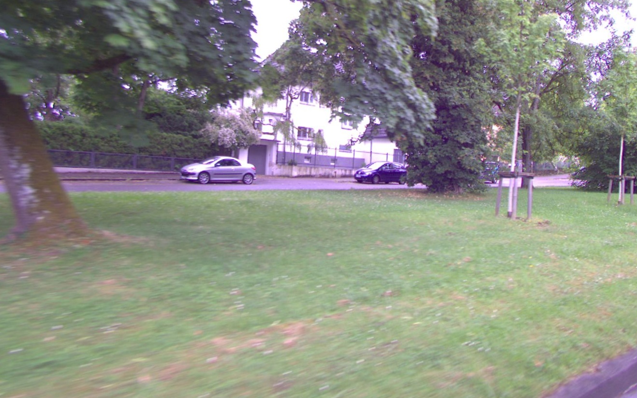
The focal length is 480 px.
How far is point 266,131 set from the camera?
36411 millimetres

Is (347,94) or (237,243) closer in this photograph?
(347,94)

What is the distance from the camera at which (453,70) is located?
1717cm

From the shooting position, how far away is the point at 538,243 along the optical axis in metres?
7.74

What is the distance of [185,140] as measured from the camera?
2853 centimetres

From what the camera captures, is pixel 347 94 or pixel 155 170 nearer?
pixel 347 94

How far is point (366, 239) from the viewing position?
776 cm

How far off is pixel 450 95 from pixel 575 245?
10.7m

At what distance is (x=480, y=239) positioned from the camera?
25.6 feet

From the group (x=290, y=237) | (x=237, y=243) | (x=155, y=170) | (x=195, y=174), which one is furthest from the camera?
(x=155, y=170)

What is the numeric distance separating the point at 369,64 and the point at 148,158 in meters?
22.8

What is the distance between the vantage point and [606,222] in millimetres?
10665

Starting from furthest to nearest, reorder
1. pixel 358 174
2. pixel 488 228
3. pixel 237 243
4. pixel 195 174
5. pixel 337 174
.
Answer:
pixel 337 174, pixel 358 174, pixel 195 174, pixel 488 228, pixel 237 243

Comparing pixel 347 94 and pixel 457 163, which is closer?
pixel 347 94

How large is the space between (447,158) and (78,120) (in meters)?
33.0

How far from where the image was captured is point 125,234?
711cm

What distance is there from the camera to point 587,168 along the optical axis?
2930 centimetres

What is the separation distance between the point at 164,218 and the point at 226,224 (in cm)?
113

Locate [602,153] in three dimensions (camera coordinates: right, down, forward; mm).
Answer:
(17219, -2636, 27762)

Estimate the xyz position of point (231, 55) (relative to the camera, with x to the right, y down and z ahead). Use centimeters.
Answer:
(-121, -195, 679)

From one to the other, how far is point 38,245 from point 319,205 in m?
7.46

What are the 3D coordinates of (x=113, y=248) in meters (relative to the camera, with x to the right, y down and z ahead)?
(-2.57, 0.59, 6.33)

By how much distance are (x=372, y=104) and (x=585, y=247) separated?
4105mm
